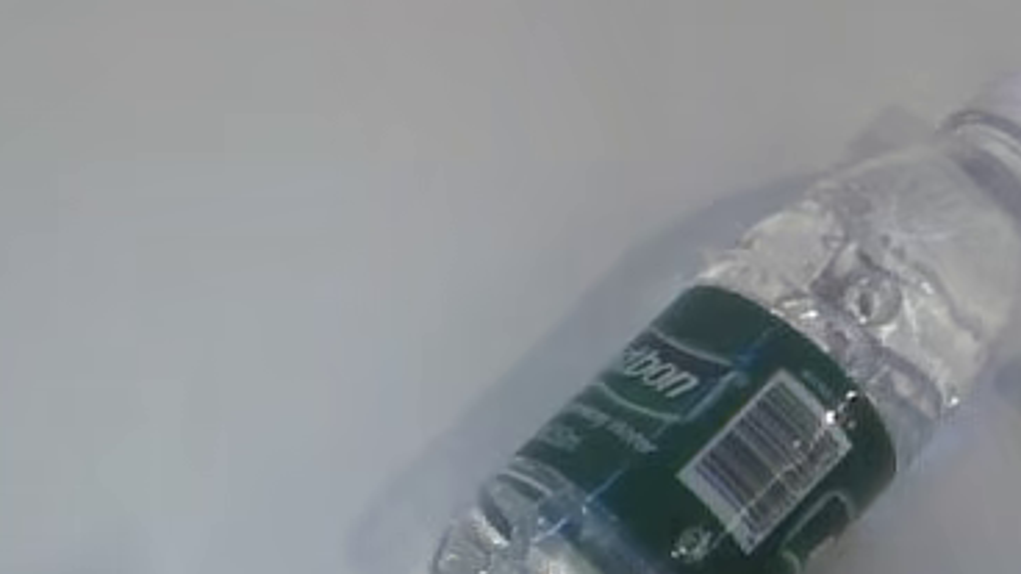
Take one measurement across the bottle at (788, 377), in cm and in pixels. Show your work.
True size ≈ 5.6 cm
Edges: (694, 283), (888, 478)
Apparent size = √((888 - 694)² + (478 - 283)²) = 275 px
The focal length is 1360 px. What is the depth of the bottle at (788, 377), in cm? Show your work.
Depth = focal length × true size / apparent size = 1360 × 5.6 / 275 = 27.7 cm
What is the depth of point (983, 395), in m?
0.33
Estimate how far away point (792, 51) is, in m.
0.36
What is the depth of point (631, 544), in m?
0.26
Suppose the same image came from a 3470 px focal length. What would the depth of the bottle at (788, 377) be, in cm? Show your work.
Depth = focal length × true size / apparent size = 3470 × 5.6 / 275 = 70.7 cm
